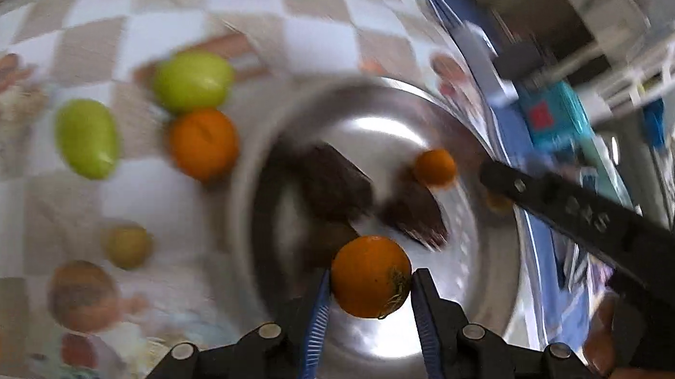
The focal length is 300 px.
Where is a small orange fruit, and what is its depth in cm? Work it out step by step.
Position in the image: (435, 168)
Opposite edges: (423, 152), (447, 186)
Size in the image = sqrt((447 - 423)^2 + (186 - 152)^2) = 42 px
Physical size: about 3.2 cm
Distance = focal length * physical size / size in the image = 300 * 3.2 / 42 = 22.9 cm
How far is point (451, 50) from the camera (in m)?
0.32
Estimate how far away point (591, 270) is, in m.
0.41
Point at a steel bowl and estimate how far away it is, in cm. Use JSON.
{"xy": [488, 273], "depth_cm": 24.8}
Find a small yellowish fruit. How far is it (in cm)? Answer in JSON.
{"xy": [127, 246], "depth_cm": 11.3}
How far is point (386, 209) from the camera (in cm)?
21.9
